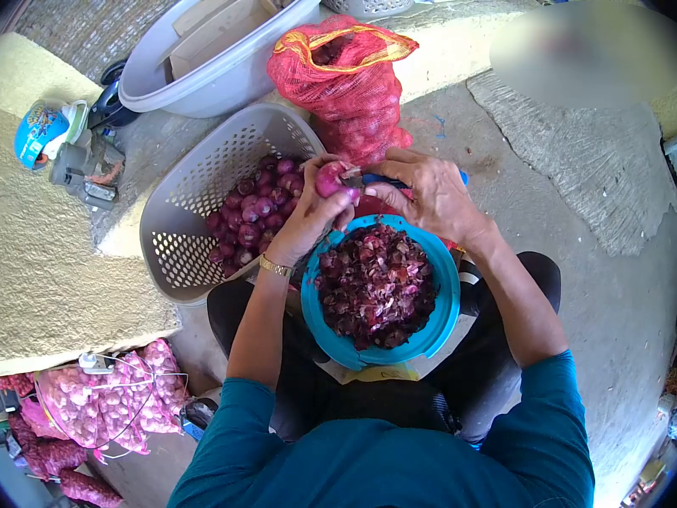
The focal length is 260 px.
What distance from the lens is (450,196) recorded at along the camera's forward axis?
24.7 cm

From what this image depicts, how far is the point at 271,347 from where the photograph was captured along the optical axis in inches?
13.10

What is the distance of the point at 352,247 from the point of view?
67.1 cm

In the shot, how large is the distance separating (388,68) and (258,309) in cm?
50.7

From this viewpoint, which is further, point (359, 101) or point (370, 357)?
point (370, 357)

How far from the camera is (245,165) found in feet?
2.10

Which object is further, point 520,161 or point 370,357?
point 520,161

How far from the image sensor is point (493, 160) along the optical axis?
0.78 meters

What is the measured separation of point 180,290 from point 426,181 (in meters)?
0.54

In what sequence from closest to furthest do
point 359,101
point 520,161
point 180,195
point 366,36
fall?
point 366,36 < point 359,101 < point 180,195 < point 520,161

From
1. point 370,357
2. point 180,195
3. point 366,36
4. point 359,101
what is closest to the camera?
point 366,36

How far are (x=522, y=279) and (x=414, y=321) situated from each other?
0.49 meters

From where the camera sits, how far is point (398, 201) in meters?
0.28

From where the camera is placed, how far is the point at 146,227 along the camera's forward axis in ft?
1.60

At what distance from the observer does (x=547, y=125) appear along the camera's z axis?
70.2 centimetres

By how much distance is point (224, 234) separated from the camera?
0.73 m

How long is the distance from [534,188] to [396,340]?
741 mm

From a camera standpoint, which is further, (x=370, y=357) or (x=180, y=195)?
(x=370, y=357)

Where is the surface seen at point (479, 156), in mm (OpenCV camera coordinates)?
(497, -342, 780)

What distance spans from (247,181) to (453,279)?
23.60 inches

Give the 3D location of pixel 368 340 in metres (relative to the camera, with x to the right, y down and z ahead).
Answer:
(0.085, 0.238, 0.695)

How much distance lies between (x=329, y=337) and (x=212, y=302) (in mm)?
358

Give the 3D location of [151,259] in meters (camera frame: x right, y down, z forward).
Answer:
(-0.417, 0.011, 0.476)
